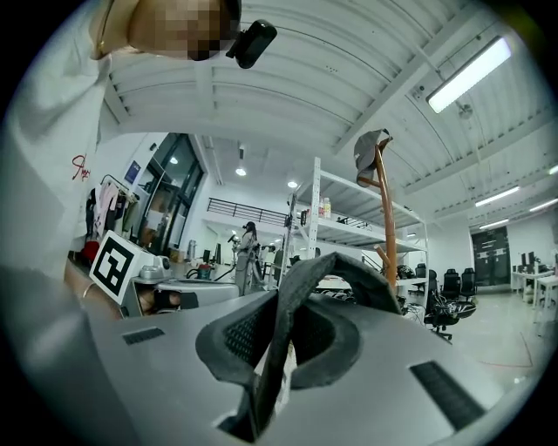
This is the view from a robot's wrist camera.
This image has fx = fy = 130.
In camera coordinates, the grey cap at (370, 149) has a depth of 0.4m.
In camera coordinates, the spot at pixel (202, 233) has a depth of 5.6m.
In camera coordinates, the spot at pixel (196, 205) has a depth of 5.1m.
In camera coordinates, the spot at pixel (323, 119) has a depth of 1.4m.
